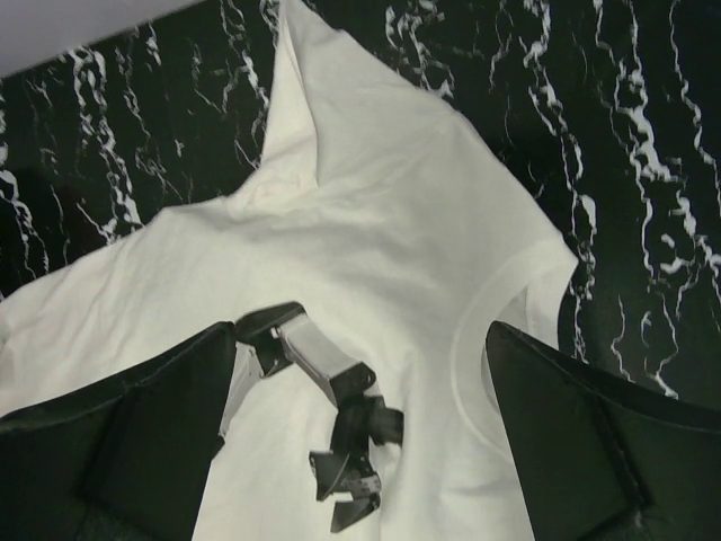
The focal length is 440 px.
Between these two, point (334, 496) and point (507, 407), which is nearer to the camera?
point (507, 407)

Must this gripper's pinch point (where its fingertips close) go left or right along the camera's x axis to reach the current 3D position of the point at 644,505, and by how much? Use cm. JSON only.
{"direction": "right", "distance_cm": 4.5}

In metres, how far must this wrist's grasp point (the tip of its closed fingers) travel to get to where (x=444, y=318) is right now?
0.248

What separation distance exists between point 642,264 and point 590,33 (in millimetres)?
192

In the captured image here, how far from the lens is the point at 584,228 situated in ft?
1.190

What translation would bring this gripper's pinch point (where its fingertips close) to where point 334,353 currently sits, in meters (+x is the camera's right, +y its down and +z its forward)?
(-0.027, 0.053, 0.261)

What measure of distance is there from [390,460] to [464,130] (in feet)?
0.990

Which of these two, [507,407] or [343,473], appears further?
[343,473]

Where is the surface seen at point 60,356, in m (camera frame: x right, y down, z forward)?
(-0.335, 0.089, 0.480)

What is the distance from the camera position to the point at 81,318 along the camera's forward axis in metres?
0.471

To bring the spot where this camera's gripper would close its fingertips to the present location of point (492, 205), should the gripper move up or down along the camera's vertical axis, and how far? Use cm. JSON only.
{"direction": "up", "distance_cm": 7.9}

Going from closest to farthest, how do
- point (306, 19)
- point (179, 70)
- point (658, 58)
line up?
point (658, 58) → point (306, 19) → point (179, 70)

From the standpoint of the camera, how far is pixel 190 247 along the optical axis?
0.438 meters

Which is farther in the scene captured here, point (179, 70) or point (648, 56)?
point (179, 70)

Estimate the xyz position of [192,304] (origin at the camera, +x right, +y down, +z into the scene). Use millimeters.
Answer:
(-173, 30, 440)

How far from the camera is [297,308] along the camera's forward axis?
0.416 m

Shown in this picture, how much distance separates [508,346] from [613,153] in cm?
30.3

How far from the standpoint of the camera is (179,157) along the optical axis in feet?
1.434

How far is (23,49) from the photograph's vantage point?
440 mm

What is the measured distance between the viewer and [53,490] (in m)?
0.063

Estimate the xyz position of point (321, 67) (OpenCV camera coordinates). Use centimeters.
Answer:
(-4.0, -18.9, 39.9)

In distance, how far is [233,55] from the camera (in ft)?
1.376

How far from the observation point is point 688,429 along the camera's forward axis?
0.061 metres

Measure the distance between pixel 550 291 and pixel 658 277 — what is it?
84 millimetres

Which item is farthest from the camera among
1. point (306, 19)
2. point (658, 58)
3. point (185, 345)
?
point (306, 19)

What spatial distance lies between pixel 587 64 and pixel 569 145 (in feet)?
0.217

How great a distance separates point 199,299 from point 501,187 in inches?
11.96
